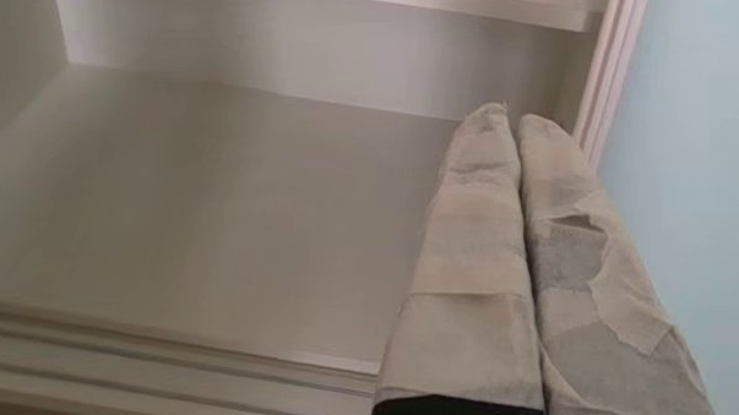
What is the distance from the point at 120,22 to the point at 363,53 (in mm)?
349

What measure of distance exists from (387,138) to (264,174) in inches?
7.06

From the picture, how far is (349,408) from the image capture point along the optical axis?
0.814 metres

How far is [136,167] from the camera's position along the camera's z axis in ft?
3.431

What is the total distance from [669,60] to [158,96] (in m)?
0.830

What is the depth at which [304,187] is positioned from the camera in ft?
3.380

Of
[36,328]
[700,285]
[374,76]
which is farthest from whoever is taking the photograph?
[374,76]

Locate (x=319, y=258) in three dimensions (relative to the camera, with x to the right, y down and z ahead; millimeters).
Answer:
(-56, 60, 947)

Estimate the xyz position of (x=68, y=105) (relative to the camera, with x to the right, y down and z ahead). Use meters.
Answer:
(-0.415, -0.142, 1.129)

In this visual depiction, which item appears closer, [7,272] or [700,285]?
[700,285]

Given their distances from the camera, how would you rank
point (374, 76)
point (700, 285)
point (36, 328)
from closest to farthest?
point (700, 285) → point (36, 328) → point (374, 76)

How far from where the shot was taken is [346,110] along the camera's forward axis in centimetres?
114.5

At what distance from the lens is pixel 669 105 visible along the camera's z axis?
50.4 cm

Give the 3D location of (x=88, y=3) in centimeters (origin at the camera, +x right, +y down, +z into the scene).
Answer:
(-38.9, -28.8, 112.9)

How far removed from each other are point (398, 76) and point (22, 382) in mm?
604

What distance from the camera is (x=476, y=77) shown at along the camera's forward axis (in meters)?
1.090

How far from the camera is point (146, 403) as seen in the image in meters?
0.814

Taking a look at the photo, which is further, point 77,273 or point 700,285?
point 77,273

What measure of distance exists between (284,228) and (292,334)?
0.158m

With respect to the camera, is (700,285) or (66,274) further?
(66,274)

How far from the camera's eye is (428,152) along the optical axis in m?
1.078

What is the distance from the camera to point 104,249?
948 mm

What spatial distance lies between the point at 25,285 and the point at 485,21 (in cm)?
63.8
